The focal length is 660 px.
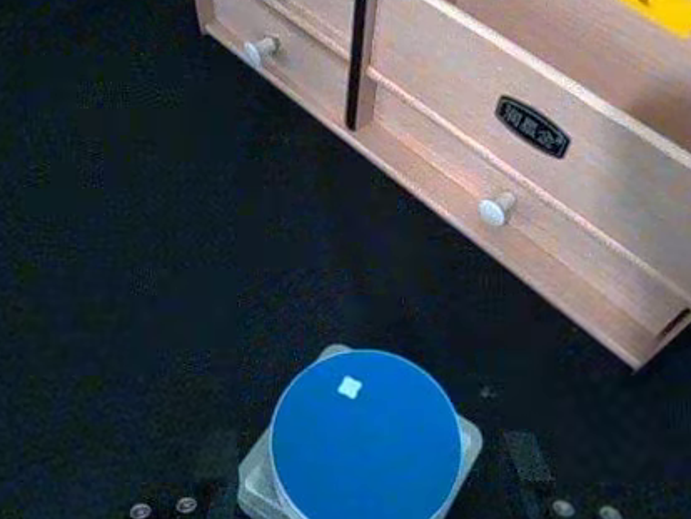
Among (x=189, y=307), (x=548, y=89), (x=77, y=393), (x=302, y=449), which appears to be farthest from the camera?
(x=189, y=307)

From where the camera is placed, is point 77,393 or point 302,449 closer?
point 302,449

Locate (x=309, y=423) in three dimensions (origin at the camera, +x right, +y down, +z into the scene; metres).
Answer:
(-0.010, 0.045, 0.182)

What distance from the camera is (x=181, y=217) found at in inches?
11.23

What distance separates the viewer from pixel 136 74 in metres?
0.331

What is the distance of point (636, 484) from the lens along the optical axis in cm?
23.4

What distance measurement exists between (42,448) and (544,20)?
0.832ft

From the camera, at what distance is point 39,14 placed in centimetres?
35.1

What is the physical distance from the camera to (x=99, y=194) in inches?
11.40

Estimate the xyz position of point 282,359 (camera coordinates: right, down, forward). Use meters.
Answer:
(-0.024, 0.038, 0.253)

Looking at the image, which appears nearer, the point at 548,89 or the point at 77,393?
the point at 548,89

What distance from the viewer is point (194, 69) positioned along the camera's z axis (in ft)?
1.098

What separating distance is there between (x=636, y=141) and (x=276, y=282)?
0.144 meters

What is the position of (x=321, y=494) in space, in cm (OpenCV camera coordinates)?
(-0.6, 6.1, 17.1)

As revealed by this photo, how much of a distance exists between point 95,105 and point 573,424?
258 millimetres

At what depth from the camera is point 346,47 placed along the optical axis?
0.917 ft

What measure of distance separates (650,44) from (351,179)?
0.435 feet

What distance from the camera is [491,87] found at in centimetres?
23.4

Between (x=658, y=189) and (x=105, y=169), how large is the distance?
22.8 centimetres

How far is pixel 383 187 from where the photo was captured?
0.299 meters

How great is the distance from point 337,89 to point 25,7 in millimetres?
190

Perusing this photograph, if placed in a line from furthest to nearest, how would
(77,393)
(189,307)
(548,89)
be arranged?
1. (189,307)
2. (77,393)
3. (548,89)

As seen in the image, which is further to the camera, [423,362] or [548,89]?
[423,362]
